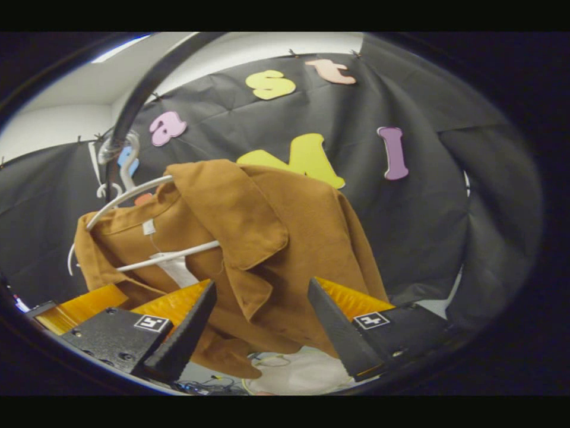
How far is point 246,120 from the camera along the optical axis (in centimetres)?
61.4

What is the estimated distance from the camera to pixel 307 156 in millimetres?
667

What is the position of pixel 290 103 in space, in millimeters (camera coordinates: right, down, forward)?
(43, -501, 572)

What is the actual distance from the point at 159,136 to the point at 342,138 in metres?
0.785

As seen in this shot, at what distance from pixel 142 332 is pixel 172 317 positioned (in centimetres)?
2.8

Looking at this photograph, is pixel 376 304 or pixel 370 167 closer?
pixel 376 304

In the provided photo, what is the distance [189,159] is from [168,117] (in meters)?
0.281

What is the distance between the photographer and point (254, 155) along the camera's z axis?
678 millimetres

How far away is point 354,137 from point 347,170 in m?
0.169

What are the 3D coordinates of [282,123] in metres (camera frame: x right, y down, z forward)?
(0.007, -0.402, 0.614)

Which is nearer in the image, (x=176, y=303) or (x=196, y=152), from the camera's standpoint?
(x=176, y=303)

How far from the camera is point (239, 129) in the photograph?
634 mm

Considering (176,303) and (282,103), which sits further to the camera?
(282,103)

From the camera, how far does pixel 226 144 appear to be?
66.6 centimetres

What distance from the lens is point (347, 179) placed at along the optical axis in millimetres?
697

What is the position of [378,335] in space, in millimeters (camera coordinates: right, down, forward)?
(48, 61, 54)

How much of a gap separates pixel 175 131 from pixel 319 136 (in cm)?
60.9

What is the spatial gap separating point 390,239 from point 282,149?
0.693 m

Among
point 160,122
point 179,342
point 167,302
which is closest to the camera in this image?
point 179,342

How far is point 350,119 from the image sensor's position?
0.584m

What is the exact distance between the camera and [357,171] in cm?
67.4

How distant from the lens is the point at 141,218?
17.1 cm

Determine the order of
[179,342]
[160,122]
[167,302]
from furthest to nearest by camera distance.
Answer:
[160,122]
[167,302]
[179,342]
